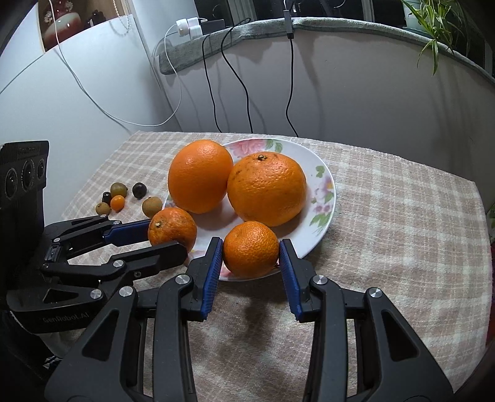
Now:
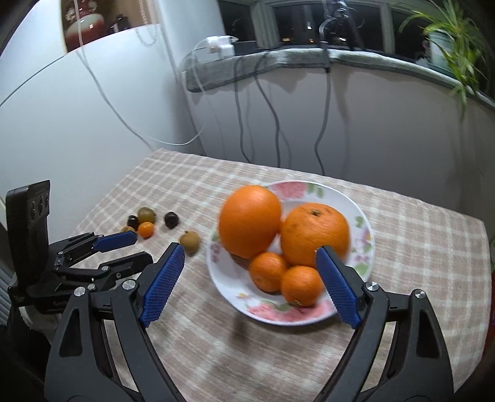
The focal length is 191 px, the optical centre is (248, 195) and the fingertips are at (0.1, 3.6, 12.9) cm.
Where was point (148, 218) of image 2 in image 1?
[119, 192]
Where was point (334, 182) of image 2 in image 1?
[301, 141]
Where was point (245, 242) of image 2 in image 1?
[194, 196]
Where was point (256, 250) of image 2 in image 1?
[206, 204]
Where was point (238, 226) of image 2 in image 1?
[185, 178]
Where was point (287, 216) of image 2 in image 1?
[234, 166]
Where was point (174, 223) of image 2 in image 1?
[142, 193]
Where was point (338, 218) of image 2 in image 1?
[287, 162]
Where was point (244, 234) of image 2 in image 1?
[193, 187]
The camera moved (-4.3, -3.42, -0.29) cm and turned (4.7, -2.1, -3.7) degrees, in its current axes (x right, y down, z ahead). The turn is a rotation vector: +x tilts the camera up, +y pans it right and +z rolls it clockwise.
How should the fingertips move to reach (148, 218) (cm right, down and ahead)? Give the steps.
Same point in image 1: (119, 192)
Lens distortion: too large to triangulate
Depth by eye: about 28.2 cm
Right of the camera: about -16.7 cm
Down from the camera: about 3.9 cm
From the fingertips = (right, down, depth) - fingertips = (-16.7, 3.9, 28.2) - (0.1, 3.6, 12.9) = (-16.8, 0.3, 15.3) cm
Would the fingertips close on that exact spot? no
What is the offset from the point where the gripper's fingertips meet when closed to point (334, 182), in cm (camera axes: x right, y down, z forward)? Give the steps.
Same point in image 1: (301, 141)
Lens distortion: too large to triangulate
Depth by eye: about 28.1 cm
Right of the camera: about 13.7 cm
Down from the camera: about -2.0 cm
From the fingertips = (right, down, depth) - fingertips = (13.7, -2.0, 28.1) - (0.1, 3.6, 12.9) = (13.6, -5.6, 15.2) cm
Would the fingertips close on that exact spot? no
